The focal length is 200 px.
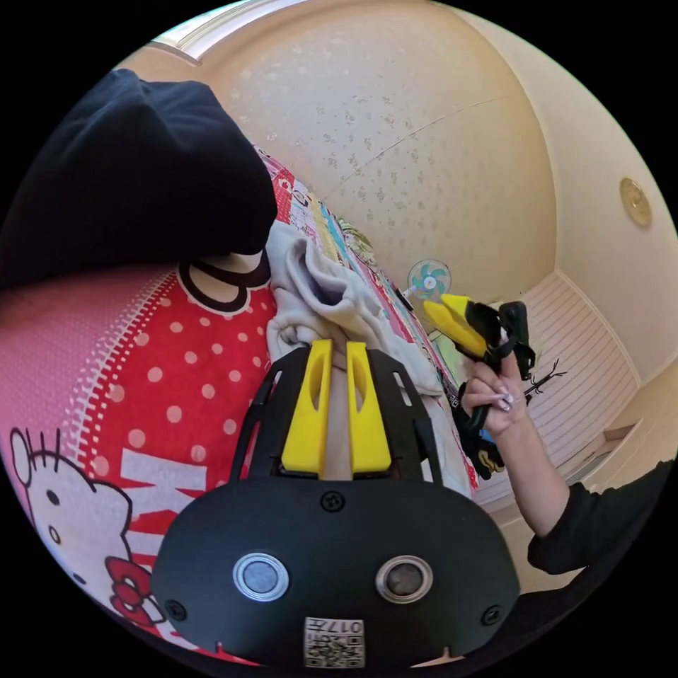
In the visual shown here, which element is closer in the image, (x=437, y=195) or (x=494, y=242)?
(x=437, y=195)

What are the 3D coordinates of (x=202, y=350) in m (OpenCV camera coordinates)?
(-0.077, 0.006, 0.097)

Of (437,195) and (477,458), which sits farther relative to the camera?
(437,195)

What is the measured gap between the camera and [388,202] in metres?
1.257

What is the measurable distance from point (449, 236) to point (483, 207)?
44.9cm

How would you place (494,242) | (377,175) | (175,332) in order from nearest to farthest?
1. (175,332)
2. (377,175)
3. (494,242)

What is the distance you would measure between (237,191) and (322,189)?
4.572ft

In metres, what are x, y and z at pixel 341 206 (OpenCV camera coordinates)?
(0.016, -0.946, 1.251)

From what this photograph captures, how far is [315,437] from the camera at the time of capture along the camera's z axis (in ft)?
0.227

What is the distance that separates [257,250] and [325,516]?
19.8cm

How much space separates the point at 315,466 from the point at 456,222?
1.959 meters

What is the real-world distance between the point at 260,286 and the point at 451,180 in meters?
1.778

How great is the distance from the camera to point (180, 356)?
0.084 metres

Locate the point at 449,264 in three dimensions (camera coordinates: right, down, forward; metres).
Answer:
(1.053, -0.723, 1.679)

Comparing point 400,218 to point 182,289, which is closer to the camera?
point 182,289

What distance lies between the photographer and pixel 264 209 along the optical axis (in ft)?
0.427

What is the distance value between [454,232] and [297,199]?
146.1 cm

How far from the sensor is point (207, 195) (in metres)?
0.085

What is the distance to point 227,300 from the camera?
139 mm

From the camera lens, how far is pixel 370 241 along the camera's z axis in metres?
1.477

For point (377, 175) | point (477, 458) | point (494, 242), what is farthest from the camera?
point (494, 242)

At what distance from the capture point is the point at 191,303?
109 millimetres

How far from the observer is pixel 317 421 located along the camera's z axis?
0.075 meters
